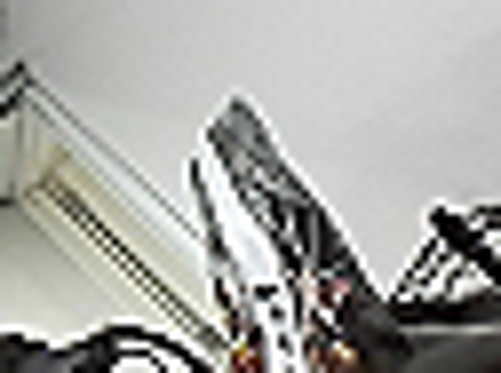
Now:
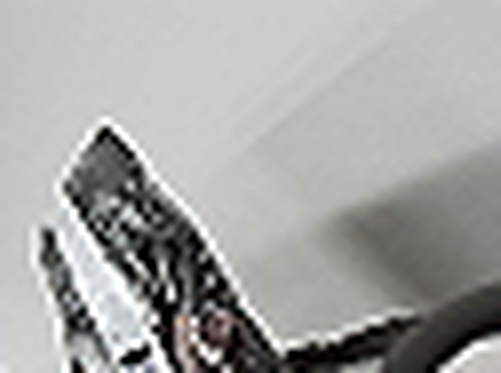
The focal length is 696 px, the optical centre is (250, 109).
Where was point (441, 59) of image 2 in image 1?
out of view
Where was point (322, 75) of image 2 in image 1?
out of view
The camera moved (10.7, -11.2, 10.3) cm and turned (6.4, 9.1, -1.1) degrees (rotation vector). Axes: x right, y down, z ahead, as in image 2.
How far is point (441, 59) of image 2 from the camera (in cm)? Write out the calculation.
In image 1: out of view, so can't triangulate
Estimated depth ≈ 37.0 cm
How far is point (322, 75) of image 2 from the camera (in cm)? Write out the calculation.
In image 1: out of view, so can't triangulate
Estimated depth ≈ 42.7 cm
